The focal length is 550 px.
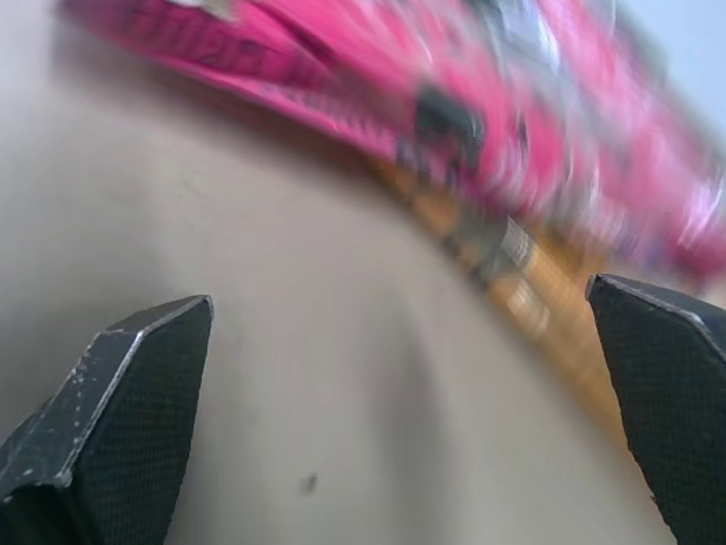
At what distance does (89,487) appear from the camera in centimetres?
5.8

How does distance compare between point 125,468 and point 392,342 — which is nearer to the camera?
point 125,468

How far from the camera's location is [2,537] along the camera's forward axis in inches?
2.05

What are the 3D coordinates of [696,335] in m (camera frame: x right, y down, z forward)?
(0.043, 0.008, 0.071)

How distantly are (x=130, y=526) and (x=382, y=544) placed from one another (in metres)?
0.06

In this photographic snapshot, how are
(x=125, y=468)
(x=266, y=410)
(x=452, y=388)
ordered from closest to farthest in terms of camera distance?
(x=125, y=468) < (x=266, y=410) < (x=452, y=388)

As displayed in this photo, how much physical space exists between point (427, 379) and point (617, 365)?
6.2 cm

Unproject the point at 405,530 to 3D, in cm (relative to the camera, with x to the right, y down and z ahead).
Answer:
(0.9, 5.6, 11.8)

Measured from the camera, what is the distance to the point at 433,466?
0.13 meters

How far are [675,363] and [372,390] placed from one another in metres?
0.07

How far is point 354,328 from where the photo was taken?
138mm

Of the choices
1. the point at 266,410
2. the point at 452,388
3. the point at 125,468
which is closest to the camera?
the point at 125,468

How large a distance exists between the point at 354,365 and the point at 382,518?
0.114ft

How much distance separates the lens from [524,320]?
18.4cm

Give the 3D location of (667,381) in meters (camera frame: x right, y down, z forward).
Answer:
(0.043, 0.015, 0.077)

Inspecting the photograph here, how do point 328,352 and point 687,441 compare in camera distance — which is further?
point 328,352

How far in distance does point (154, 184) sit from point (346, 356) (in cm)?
5.9

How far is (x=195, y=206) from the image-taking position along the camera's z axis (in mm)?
120

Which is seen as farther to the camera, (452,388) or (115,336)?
(452,388)

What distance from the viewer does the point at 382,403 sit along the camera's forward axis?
5.19 inches

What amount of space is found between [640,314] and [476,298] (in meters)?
0.10

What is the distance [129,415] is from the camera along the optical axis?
0.217 ft

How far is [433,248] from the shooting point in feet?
0.61
